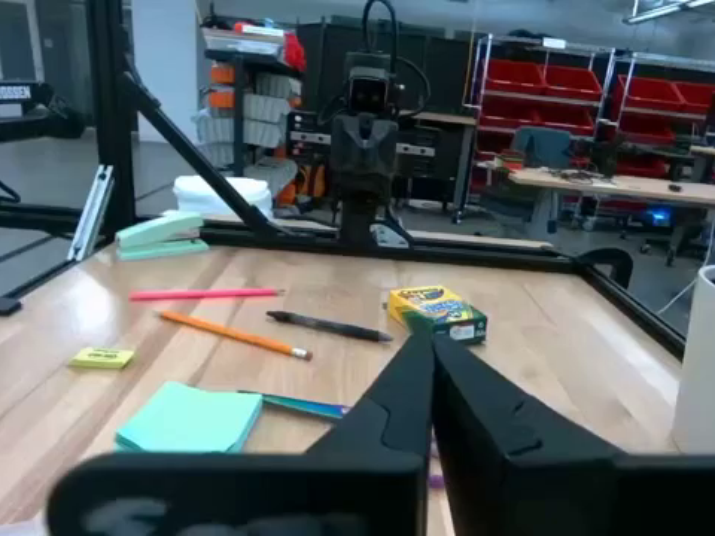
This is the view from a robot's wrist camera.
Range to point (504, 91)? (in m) Its depth is about 4.397 meters.
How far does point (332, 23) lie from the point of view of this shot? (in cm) Roughly 406.4 centimeters.
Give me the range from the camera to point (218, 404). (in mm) 363 millimeters or so.
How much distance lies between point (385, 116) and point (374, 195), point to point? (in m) About 0.167 meters.
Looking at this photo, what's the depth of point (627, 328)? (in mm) 576 millimeters.
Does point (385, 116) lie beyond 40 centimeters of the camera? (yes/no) yes
